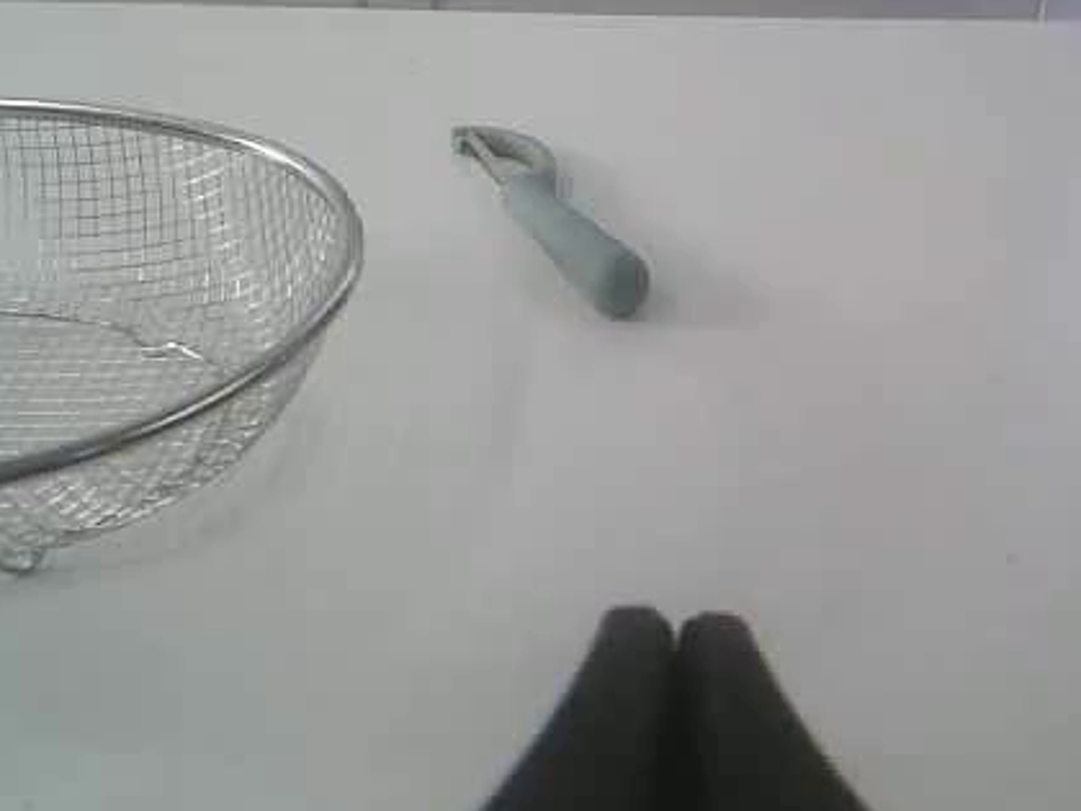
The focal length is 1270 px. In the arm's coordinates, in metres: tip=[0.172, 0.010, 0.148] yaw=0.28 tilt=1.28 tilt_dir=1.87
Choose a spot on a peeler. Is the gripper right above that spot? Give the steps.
Peeler: at (557, 217)
Where the gripper would land: below the picture
Offset right in the picture ≈ -0.048 m
Offset up in the picture ≈ 0.348 m
Picture right, in the arm's axes = (cos(yaw), sin(yaw)) = (cos(0.28), sin(0.28)) = (0.961, 0.276)
Picture up, in the arm's axes = (-sin(yaw), cos(yaw)) = (-0.276, 0.961)
Move = offset right * picture right + offset up * picture up = -0.048 * (0.961, 0.276) + 0.348 * (-0.276, 0.961) = (-0.142, 0.321) m
Goal = tip + move = (0.172, 0.010) + (-0.142, 0.321) = (0.030, 0.331) m
Length of the move = sqrt((-0.142)^2 + 0.321^2) = 0.351 m
Lined up (within 0.02 m)? 0.351 >= 0.02, so no
